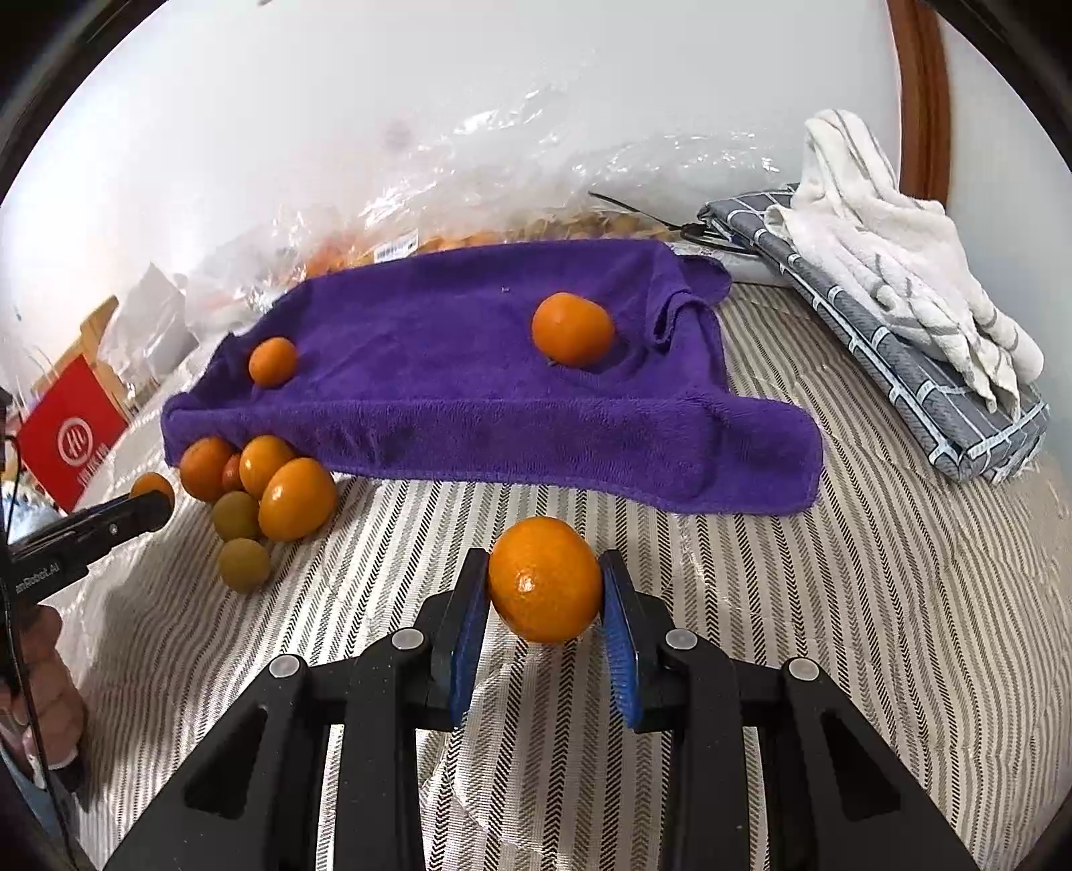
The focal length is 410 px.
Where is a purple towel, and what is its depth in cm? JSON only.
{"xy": [422, 376], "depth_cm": 23.3}
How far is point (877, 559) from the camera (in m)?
0.122
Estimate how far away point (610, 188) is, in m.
0.312
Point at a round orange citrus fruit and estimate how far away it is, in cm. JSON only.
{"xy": [545, 579], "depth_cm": 10.0}
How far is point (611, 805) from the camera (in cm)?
8.4
